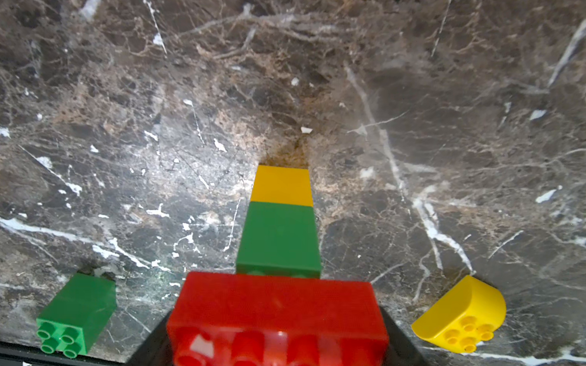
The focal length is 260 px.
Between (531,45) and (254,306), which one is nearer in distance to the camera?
(254,306)

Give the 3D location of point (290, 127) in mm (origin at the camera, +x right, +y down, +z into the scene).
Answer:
(-2, -30, 151)

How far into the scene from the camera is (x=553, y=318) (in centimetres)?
22.7

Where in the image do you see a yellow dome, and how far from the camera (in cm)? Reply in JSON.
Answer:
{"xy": [462, 318], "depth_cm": 19.7}

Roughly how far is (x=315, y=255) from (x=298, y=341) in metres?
0.033

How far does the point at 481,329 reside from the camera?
200 millimetres

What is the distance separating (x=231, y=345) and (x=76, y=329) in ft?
0.569

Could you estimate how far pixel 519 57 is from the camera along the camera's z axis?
0.137 meters

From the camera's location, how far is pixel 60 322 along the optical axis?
0.172 metres

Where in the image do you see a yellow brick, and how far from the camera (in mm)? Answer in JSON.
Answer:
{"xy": [281, 185], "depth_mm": 141}

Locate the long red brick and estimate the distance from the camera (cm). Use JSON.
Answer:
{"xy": [277, 316], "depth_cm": 7.7}

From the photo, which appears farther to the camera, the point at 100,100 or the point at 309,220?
the point at 100,100

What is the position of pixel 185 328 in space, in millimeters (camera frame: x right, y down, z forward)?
(-31, 39, 74)

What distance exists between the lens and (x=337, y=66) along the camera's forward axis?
13.6 centimetres

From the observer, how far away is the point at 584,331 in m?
0.234

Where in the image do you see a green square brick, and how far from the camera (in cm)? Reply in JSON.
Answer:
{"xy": [76, 312], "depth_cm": 18.0}

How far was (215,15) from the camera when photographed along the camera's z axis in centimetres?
12.4

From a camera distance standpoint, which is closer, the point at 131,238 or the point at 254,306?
the point at 254,306

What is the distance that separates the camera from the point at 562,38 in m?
0.133

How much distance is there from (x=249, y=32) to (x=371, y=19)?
61mm

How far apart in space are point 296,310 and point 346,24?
12.1 cm
